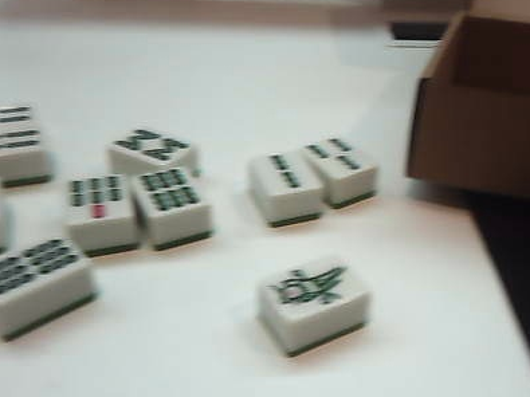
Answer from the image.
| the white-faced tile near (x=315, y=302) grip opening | 4.9 centimeters |
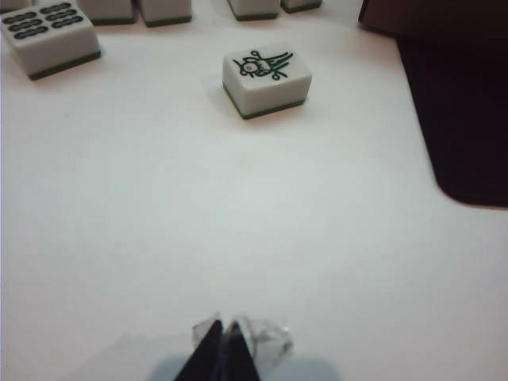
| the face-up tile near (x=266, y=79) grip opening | 4.9 centimeters |
